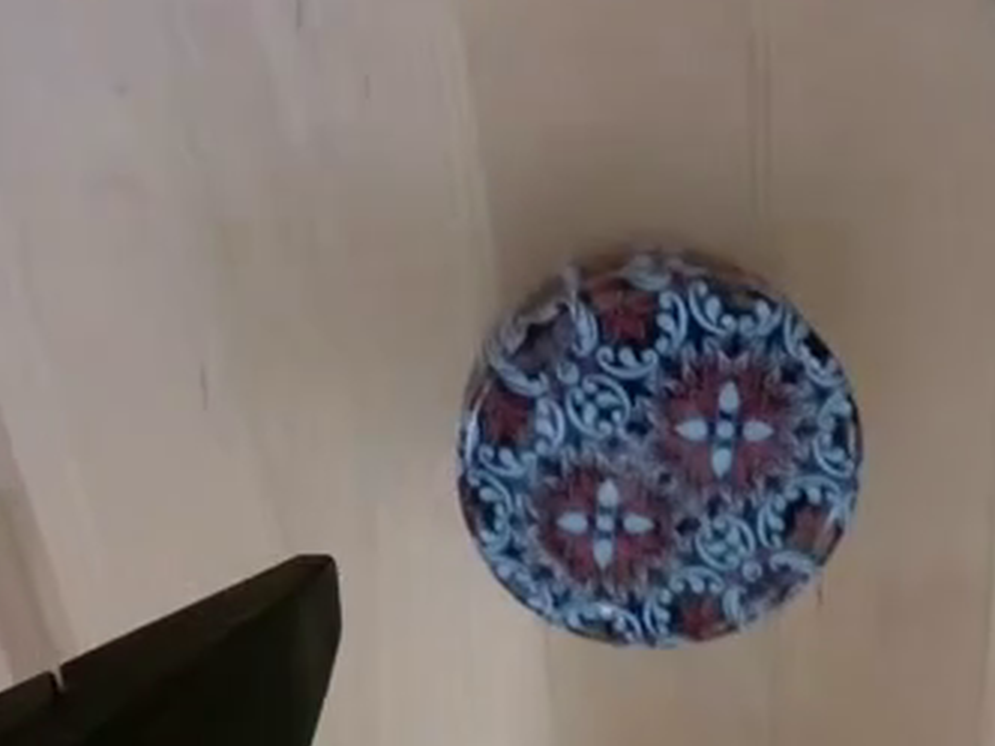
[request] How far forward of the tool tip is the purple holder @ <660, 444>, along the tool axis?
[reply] 0.037m
